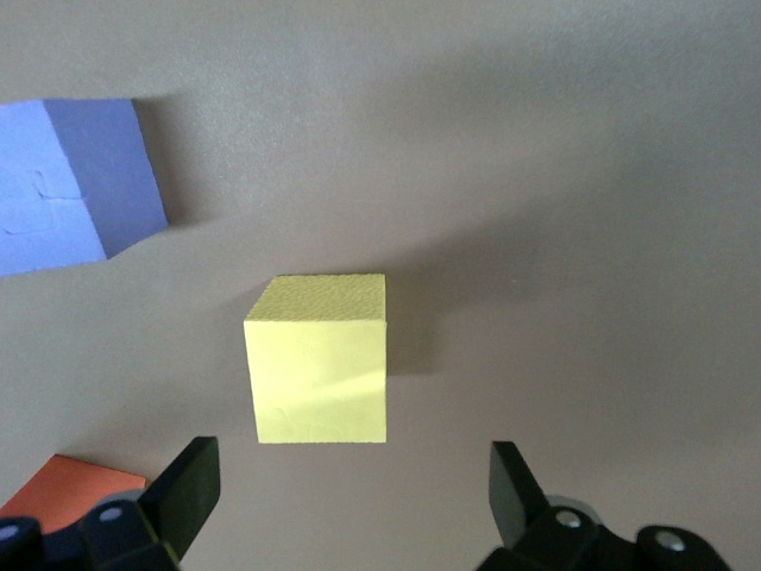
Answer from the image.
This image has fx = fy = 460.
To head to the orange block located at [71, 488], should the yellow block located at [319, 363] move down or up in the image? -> down
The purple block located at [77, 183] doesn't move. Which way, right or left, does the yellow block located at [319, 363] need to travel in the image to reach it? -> left
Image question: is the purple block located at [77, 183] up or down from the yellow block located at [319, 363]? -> up
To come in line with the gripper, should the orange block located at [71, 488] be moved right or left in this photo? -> right
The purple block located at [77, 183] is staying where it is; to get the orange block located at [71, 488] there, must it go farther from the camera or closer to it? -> closer
